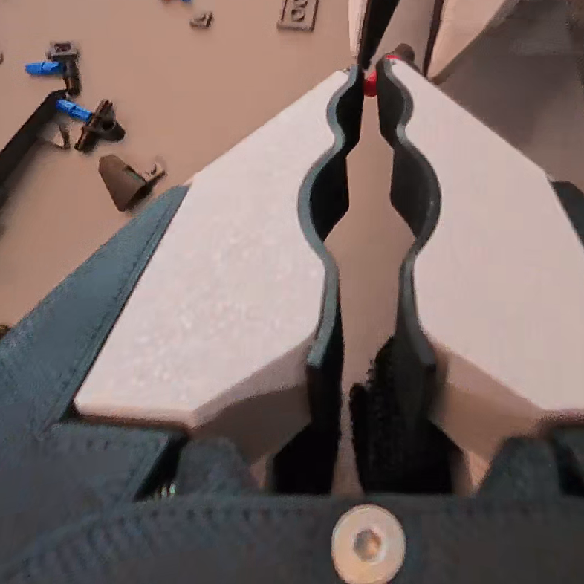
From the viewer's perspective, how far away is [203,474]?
6.6 centimetres

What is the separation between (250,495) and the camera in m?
0.06

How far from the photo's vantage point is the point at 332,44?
0.25m

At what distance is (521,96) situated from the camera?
0.759ft
